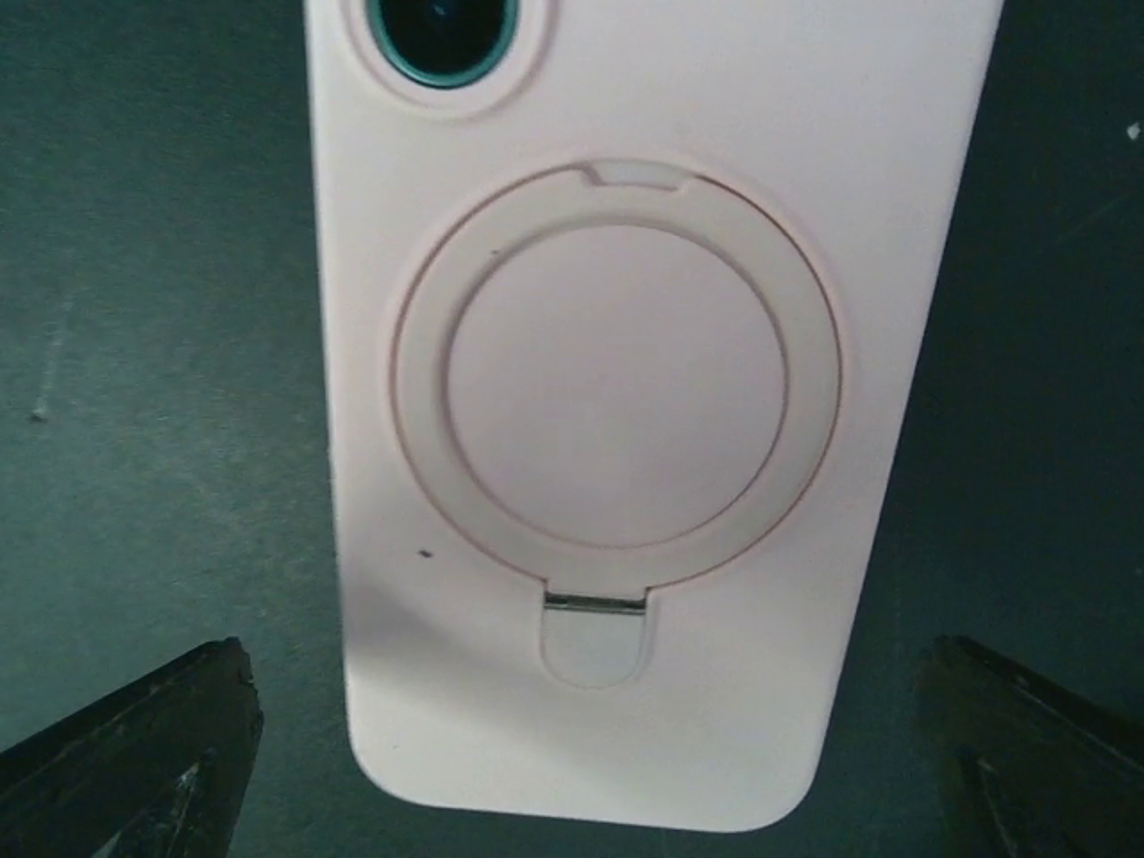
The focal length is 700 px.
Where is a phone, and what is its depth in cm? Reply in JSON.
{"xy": [633, 233], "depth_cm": 8.3}
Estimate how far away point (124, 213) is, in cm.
9.7
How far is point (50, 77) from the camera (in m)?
0.091
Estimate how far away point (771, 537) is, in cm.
9.5
